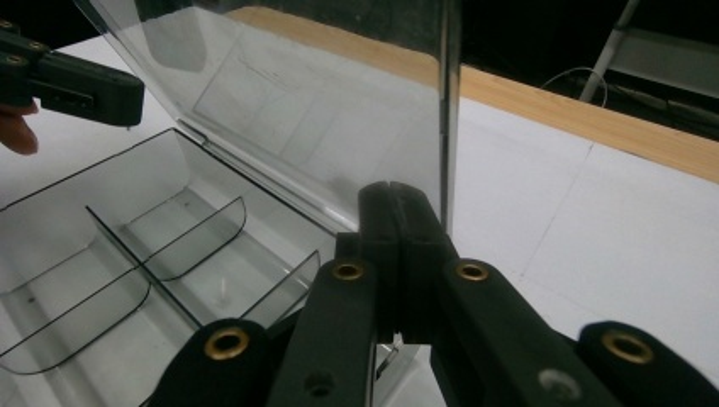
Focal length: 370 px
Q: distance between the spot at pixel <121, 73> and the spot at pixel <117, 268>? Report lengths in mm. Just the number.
103
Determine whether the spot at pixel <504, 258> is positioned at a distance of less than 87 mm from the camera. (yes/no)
no
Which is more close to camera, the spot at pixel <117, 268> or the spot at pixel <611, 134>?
spot at pixel <117, 268>
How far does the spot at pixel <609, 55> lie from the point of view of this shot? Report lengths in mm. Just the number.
1248
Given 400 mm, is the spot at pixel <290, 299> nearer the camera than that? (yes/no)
yes
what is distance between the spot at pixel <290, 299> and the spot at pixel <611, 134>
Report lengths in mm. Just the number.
309
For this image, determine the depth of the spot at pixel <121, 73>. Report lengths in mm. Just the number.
180
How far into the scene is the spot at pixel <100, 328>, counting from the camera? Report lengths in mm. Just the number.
176
